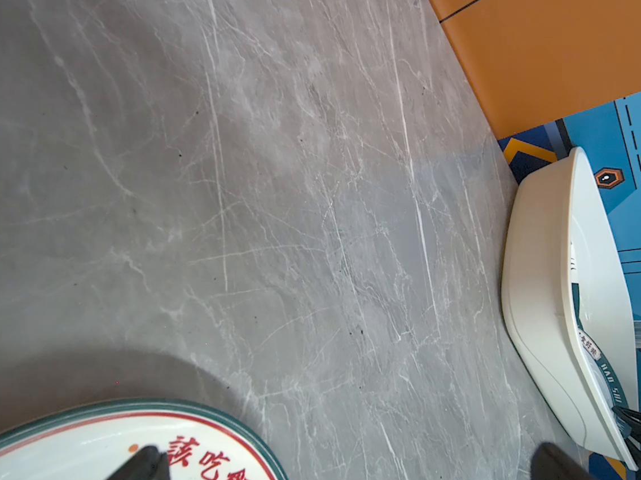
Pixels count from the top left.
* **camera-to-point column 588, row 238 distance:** 26.0 inches.
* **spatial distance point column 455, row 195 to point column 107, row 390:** 14.8 inches.
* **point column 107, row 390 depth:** 6.8 inches.
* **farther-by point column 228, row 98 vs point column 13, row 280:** 3.1 inches.
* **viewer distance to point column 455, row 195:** 17.0 inches.
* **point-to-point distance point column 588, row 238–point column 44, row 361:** 30.9 inches.
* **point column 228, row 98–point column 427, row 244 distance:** 9.1 inches.
